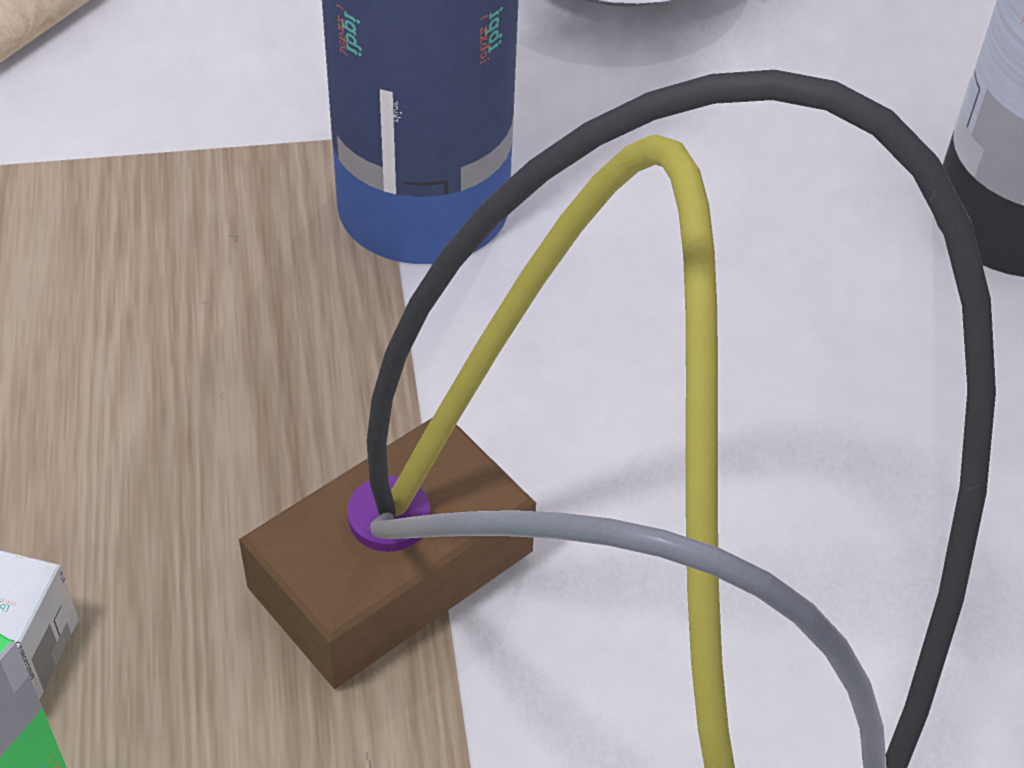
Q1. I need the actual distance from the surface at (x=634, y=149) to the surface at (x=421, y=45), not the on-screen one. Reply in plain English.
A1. Taking depth into account, the surface at (x=634, y=149) and the surface at (x=421, y=45) are 18.4 cm apart.

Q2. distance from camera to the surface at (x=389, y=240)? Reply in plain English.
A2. Along the camera's viewing axis, the surface at (x=389, y=240) is 68.4 cm out.

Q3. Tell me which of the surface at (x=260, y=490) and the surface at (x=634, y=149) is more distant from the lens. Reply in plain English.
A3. Depth comparison of the surface at (x=260, y=490) and the surface at (x=634, y=149): the farther is the surface at (x=260, y=490).

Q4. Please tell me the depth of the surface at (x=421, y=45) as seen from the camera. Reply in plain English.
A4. The camera sees the surface at (x=421, y=45) at a depth of 60.0 cm.

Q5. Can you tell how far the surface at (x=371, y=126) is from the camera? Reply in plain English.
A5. The z-distance from the camera to the surface at (x=371, y=126) is 63.7 cm.

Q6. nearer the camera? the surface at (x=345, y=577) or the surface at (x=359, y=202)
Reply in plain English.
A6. Of the surface at (x=345, y=577) and the surface at (x=359, y=202), nearest the camera position is the surface at (x=345, y=577).

